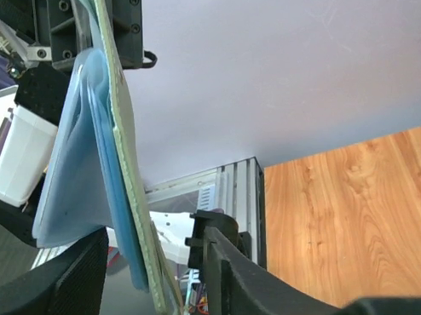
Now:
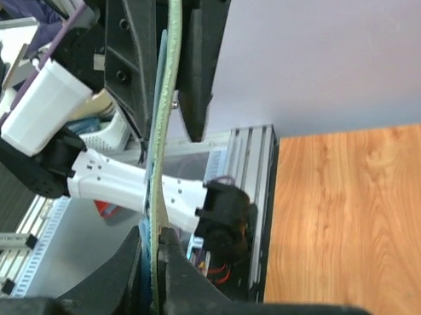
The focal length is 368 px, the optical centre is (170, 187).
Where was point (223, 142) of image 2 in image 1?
[211, 180]
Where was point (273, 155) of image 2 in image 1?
[259, 185]
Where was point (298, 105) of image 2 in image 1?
[275, 134]
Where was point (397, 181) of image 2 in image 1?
[380, 189]
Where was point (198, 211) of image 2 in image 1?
[187, 241]
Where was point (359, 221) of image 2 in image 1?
[350, 233]
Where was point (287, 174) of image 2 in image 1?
[275, 199]
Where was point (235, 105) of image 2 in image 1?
[217, 144]
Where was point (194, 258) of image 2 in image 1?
[195, 294]
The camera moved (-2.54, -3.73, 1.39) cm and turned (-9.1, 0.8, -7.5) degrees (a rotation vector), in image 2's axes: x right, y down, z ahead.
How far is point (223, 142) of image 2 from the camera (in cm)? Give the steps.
Same point in image 1: (211, 180)
Lens distortion: small
Corrected for the turn = (211, 180) rotated by (9.1, -0.8, 7.5) degrees = (211, 126)
Disparity in y = 126 - 142 = -16 px
Pixels from centre = 126 - 187 = -61 px
Depth = (focal length * move down - pixels from centre * move ahead) / disparity = (368 * (-3.73) - (-61) * 1.39) / (-16) = (-1372.64 - (-84.79)) / (-16) = -1287.85 / (-16) = 80.5 cm
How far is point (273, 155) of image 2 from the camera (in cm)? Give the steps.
Same point in image 1: (259, 185)
Lens distortion: small
Corrected for the turn = (259, 185) rotated by (9.1, -0.8, 7.5) degrees = (258, 138)
Disparity in y = 138 - 155 = -17 px
Pixels from centre = 138 - 187 = -49 px
Depth = (focal length * move down - pixels from centre * move ahead) / disparity = (368 * (-3.73) - (-49) * 1.39) / (-17) = (-1372.64 - (-68.11)) / (-17) = -1304.53 / (-17) = 76.7 cm
